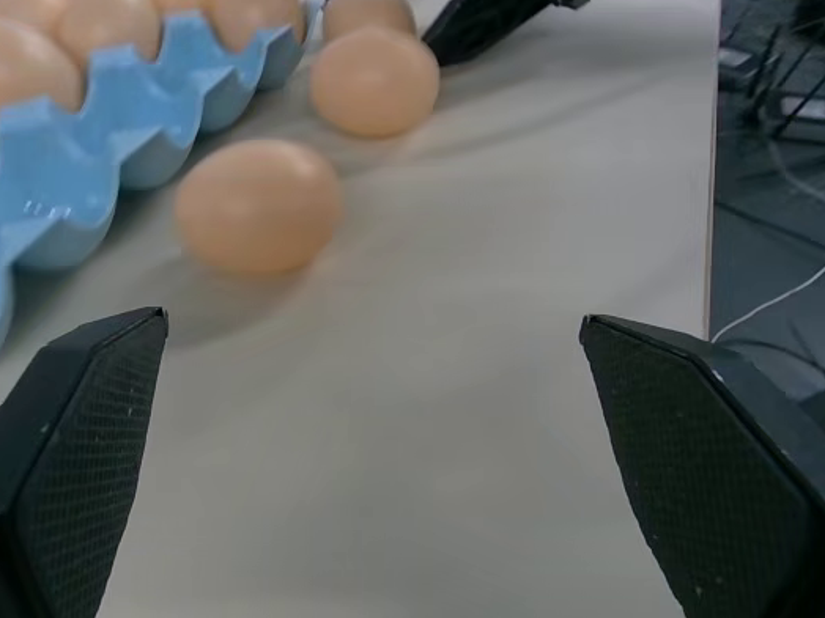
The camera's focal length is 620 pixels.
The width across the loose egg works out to 48 millimeters.
